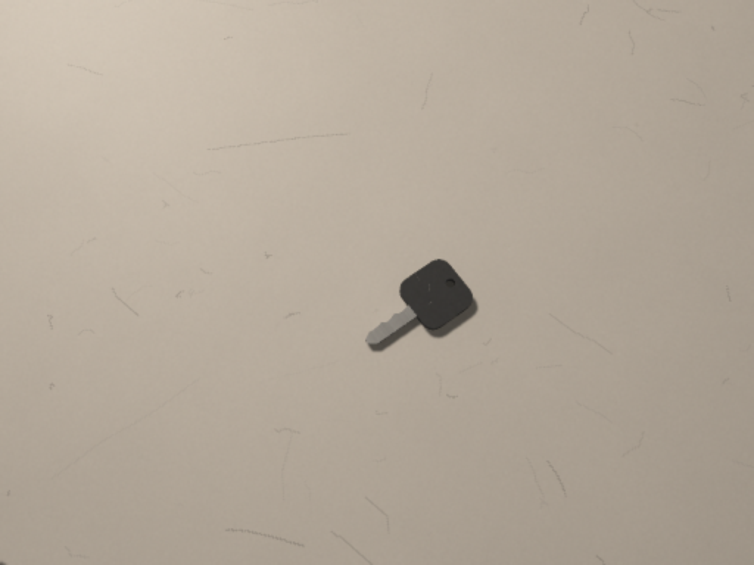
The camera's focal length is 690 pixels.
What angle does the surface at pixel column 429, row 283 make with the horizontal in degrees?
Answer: 0
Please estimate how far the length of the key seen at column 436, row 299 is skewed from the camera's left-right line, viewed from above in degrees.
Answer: 36
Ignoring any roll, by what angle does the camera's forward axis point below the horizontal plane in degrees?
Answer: 70
